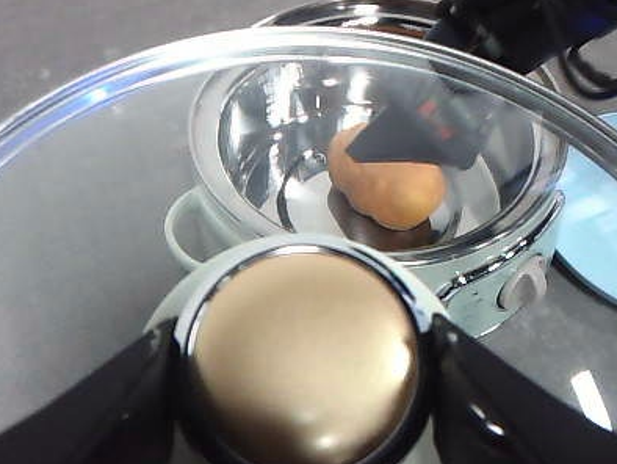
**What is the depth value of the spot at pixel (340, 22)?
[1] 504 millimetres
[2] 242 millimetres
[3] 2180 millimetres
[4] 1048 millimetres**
1

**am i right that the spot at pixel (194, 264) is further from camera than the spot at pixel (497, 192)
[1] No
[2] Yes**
1

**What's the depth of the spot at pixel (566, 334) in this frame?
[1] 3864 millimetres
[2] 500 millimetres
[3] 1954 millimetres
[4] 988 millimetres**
2

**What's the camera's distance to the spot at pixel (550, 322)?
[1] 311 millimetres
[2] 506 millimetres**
2

